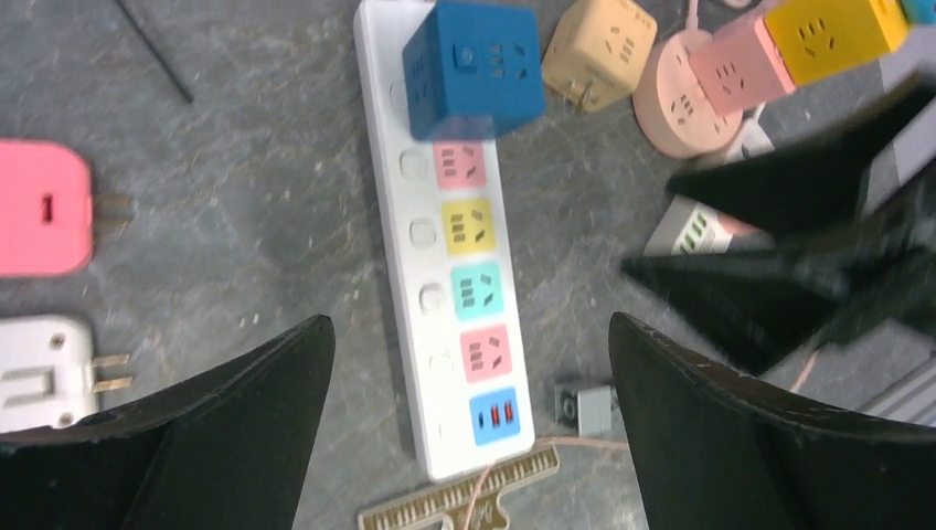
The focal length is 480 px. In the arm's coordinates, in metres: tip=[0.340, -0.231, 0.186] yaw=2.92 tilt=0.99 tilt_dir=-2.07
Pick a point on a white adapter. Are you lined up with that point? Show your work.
White adapter: at (50, 385)
Where the gripper would land if it went straight down: (367, 308)
Gap right in the picture ≈ -0.159 m
Gap up in the picture ≈ -0.035 m
Picture right, in the arm's axes = (cos(yaw), sin(yaw)) = (cos(2.92), sin(2.92)) = (-0.976, 0.220)
Picture up, in the arm's axes = (-sin(yaw), cos(yaw)) = (-0.220, -0.976)
Move = gap right * picture right + gap up * picture up = -0.159 * (-0.976, 0.220) + (-0.035) * (-0.220, -0.976) = (0.163, -0.001) m
New position = tip + move = (0.340, -0.231) + (0.163, -0.001) = (0.503, -0.232) m
Distance to move = sqrt(0.163^2 + (-0.001)^2) = 0.163 m
Lined up (within 0.02 m)? 0.163 >= 0.02, so no
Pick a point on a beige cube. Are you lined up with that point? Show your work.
Beige cube: at (606, 30)
Where the gripper would land if it went straight down: (367, 308)
Gap right in the picture ≈ 0.146 m
Gap up in the picture ≈ 0.185 m
Picture right, in the arm's axes = (cos(yaw), sin(yaw)) = (cos(2.92), sin(2.92)) = (-0.976, 0.220)
Picture up, in the arm's axes = (-sin(yaw), cos(yaw)) = (-0.220, -0.976)
Move = gap right * picture right + gap up * picture up = 0.146 * (-0.976, 0.220) + 0.185 * (-0.220, -0.976) = (-0.183, -0.148) m
New position = tip + move = (0.340, -0.231) + (-0.183, -0.148) = (0.157, -0.379) m
Distance to move = sqrt((-0.183)^2 + (-0.148)^2) = 0.235 m
Lined up (within 0.02 m)? 0.235 >= 0.02, so no
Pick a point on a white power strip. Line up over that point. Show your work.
White power strip: at (439, 195)
Where the gripper would land if it went straight down: (367, 308)
Gap right in the picture ≈ 0.039 m
Gap up in the picture ≈ 0.070 m
Picture right, in the arm's axes = (cos(yaw), sin(yaw)) = (cos(2.92), sin(2.92)) = (-0.976, 0.220)
Picture up, in the arm's axes = (-sin(yaw), cos(yaw)) = (-0.220, -0.976)
Move = gap right * picture right + gap up * picture up = 0.039 * (-0.976, 0.220) + 0.070 * (-0.220, -0.976) = (-0.053, -0.060) m
New position = tip + move = (0.340, -0.231) + (-0.053, -0.060) = (0.287, -0.291) m
Distance to move = sqrt((-0.053)^2 + (-0.060)^2) = 0.080 m
Lined up before the move (within 0.02 m)? 0.080 >= 0.02, so no
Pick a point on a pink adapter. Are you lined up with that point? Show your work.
Pink adapter: at (46, 231)
Where the gripper would land if it went straight down: (367, 308)
Gap right in the picture ≈ -0.161 m
Gap up in the picture ≈ 0.042 m
Picture right, in the arm's axes = (cos(yaw), sin(yaw)) = (cos(2.92), sin(2.92)) = (-0.976, 0.220)
Picture up, in the arm's axes = (-sin(yaw), cos(yaw)) = (-0.220, -0.976)
Move = gap right * picture right + gap up * picture up = -0.161 * (-0.976, 0.220) + 0.042 * (-0.220, -0.976) = (0.148, -0.076) m
New position = tip + move = (0.340, -0.231) + (0.148, -0.076) = (0.488, -0.307) m
Distance to move = sqrt(0.148^2 + (-0.076)^2) = 0.166 m
Lined up (within 0.02 m)? 0.166 >= 0.02, so no
